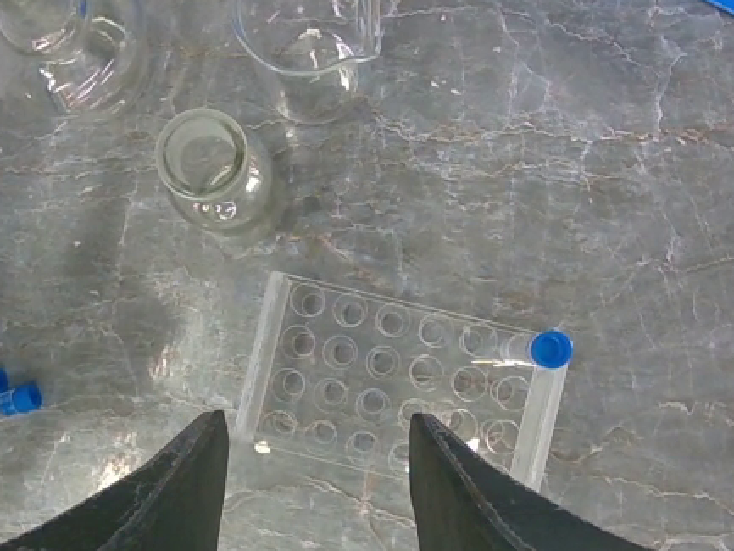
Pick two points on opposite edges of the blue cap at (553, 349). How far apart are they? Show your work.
Real size ≈ 1.4 cm
Edges: (529, 349), (572, 349)
Apparent size = 572 − 529 = 43 px
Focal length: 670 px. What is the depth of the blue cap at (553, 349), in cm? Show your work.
Distance from the camera = focal length × real size ÷ apparent size = 670 × 1.4 ÷ 43 = 21.8 cm
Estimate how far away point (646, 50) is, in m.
0.313
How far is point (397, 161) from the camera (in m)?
0.319
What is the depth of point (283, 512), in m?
0.318
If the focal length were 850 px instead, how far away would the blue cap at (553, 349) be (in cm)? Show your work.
Distance from the camera = focal length × real size ÷ apparent size = 850 × 1.4 ÷ 43 = 27.7 cm
